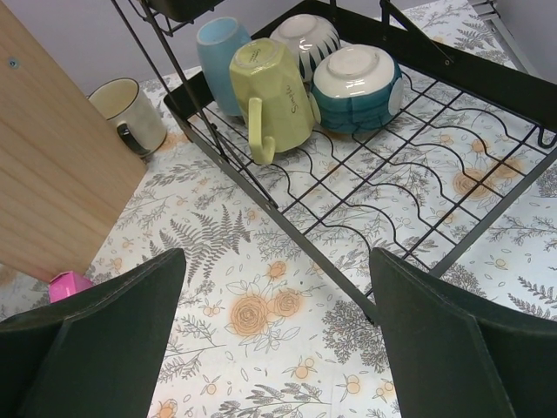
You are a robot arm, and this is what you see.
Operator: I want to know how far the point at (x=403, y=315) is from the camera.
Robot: It's 0.110 m away.
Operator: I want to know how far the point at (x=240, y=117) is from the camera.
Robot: It's 0.512 m away.
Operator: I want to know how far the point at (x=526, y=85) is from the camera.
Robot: It's 0.347 m away.
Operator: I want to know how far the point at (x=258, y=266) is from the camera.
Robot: It's 0.382 m away.
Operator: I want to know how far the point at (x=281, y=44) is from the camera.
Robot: It's 0.356 m away.
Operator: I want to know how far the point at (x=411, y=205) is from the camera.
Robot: It's 0.372 m away.
